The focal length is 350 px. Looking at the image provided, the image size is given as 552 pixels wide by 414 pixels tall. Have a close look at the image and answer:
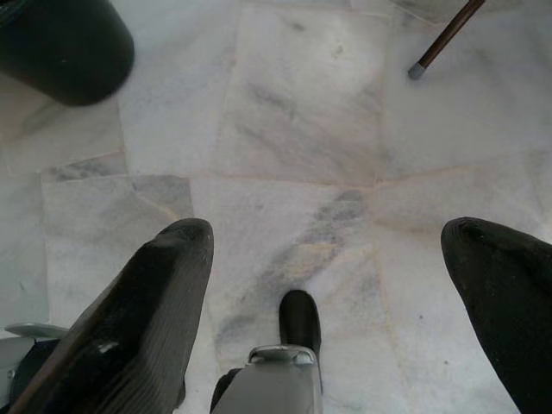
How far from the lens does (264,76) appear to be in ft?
2.376

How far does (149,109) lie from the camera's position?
2.491ft

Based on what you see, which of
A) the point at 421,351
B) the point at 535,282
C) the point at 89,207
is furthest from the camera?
the point at 89,207

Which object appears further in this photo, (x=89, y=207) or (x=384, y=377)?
(x=89, y=207)

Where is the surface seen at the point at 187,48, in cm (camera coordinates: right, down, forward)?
(-18.6, -33.3, 76.4)

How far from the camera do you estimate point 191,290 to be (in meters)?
0.081

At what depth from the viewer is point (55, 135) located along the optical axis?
79.9 centimetres

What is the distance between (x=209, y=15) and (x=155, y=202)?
0.425m

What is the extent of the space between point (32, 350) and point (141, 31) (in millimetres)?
724

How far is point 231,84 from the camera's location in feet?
2.404

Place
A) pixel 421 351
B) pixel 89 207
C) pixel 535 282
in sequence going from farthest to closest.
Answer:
pixel 89 207 > pixel 421 351 > pixel 535 282

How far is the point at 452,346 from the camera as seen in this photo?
602mm

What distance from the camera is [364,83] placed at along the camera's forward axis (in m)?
0.696

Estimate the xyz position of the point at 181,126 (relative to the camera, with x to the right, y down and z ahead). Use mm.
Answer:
(-193, -157, 738)

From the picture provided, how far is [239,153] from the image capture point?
0.710 meters

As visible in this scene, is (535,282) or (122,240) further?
(122,240)

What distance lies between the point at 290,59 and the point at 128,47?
0.370m

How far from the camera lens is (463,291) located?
9.1cm

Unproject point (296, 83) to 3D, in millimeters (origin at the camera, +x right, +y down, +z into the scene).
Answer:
(48, -241, 714)

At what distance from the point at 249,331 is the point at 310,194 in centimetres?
28.3

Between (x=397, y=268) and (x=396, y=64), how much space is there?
400 mm

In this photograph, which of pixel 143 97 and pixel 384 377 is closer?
pixel 384 377

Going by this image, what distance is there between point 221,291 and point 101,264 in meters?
0.260
